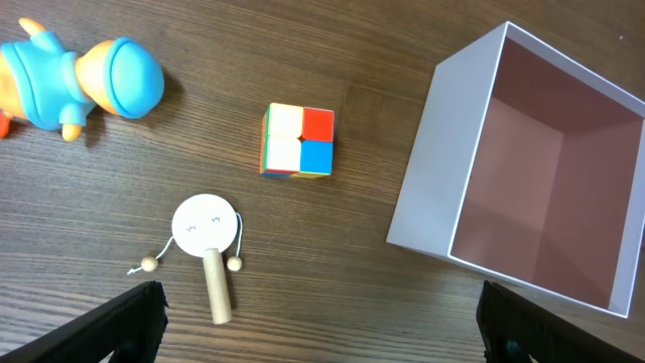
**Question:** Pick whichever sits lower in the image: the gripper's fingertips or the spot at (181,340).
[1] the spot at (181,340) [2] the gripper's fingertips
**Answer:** 1

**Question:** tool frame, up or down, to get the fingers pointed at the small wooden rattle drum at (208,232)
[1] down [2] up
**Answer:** 1

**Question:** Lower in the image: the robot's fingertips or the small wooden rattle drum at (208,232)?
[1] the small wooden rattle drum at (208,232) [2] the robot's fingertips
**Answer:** 2

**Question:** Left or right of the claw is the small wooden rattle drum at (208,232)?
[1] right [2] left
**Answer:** 2

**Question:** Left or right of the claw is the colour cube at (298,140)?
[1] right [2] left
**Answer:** 2

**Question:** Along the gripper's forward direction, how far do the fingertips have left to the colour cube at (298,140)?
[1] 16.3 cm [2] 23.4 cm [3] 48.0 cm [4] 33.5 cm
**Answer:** 1

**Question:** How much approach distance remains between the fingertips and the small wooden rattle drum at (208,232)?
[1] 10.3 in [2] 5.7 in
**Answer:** 2

